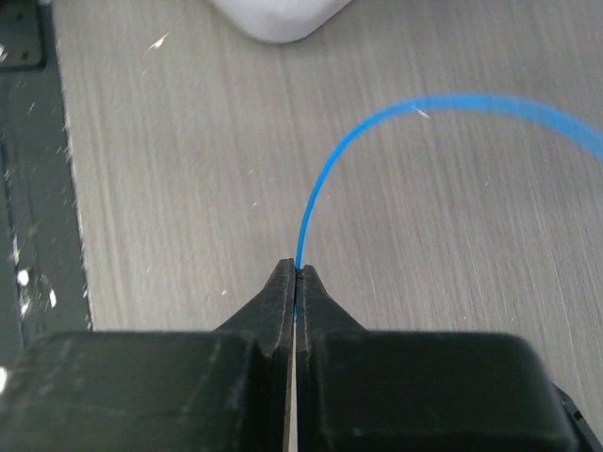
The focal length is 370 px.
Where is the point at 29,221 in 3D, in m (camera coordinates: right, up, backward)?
(-0.265, 0.004, -0.354)

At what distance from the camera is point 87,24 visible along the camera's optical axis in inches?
14.88

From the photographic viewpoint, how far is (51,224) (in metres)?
0.356

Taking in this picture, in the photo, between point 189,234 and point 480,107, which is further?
point 480,107

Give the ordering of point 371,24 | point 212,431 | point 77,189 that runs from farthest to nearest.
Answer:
point 371,24 → point 77,189 → point 212,431

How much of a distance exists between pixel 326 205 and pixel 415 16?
0.816ft

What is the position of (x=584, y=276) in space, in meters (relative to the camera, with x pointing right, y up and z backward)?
(0.328, -0.059, -0.424)

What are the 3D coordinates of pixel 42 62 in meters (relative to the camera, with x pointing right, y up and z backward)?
(-0.260, 0.163, -0.365)

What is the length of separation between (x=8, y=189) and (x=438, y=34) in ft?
1.601

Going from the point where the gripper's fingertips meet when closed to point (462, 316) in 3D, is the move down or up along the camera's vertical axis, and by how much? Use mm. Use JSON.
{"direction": "down", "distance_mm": 82}

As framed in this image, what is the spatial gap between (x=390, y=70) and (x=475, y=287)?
262mm

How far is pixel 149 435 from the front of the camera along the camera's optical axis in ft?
0.096

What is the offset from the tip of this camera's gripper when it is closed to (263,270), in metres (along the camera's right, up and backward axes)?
(-0.038, -0.028, -0.229)

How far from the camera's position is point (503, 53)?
0.436 m

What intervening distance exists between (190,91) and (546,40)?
42.8 cm

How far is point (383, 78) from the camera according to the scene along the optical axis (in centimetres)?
41.4

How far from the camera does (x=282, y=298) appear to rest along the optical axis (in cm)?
10.2

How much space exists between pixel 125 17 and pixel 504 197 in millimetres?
458

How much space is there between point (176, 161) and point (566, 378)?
0.489 m

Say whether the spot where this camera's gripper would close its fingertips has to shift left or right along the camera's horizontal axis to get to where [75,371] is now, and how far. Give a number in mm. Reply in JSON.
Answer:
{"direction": "left", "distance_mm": 17}

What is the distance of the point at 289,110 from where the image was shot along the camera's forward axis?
1.301 feet

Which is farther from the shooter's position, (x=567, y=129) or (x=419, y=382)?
(x=567, y=129)

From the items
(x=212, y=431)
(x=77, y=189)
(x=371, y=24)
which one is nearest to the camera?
(x=212, y=431)

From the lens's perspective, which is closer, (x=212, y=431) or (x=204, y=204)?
(x=212, y=431)

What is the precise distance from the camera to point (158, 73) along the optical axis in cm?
38.3

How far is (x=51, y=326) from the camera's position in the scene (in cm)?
34.9

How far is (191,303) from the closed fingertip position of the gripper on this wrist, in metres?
0.250
